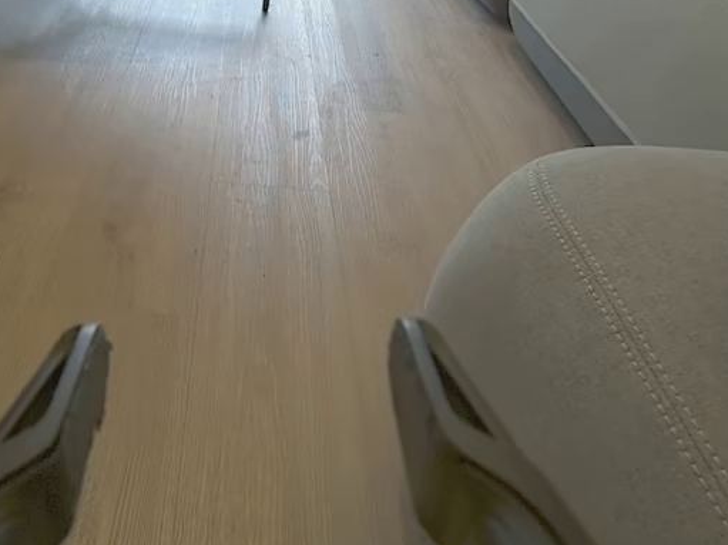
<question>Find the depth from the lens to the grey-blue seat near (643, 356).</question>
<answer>approximately 13.6 inches</answer>
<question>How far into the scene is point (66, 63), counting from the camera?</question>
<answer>approximately 48.5 inches</answer>
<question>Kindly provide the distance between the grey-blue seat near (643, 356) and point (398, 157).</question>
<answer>approximately 32.7 inches</answer>
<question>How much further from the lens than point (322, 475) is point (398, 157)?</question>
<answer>approximately 19.0 inches</answer>
